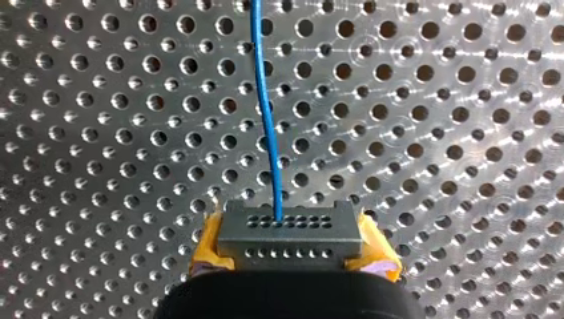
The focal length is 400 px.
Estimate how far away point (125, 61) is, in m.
0.214
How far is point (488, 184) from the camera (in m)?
0.221
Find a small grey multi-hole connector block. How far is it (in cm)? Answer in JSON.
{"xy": [310, 242], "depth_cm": 11.3}
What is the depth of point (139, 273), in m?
0.258
